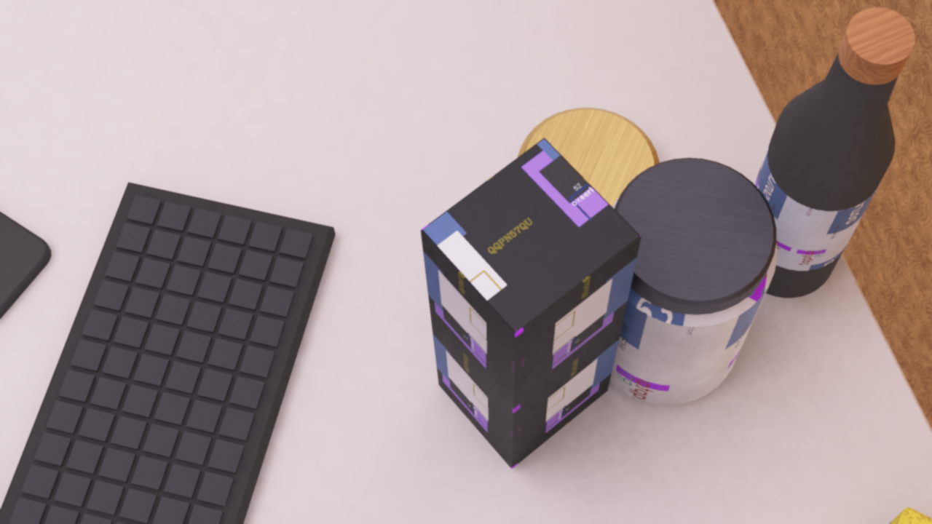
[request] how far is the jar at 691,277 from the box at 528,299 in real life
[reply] 108 millimeters.
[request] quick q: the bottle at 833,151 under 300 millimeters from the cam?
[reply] No.
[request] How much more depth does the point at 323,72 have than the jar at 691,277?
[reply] 222 millimeters.
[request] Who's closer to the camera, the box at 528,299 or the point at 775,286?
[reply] The box at 528,299.
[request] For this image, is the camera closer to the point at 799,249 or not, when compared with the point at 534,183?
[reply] No.
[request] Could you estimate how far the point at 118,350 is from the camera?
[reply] 800 millimeters.
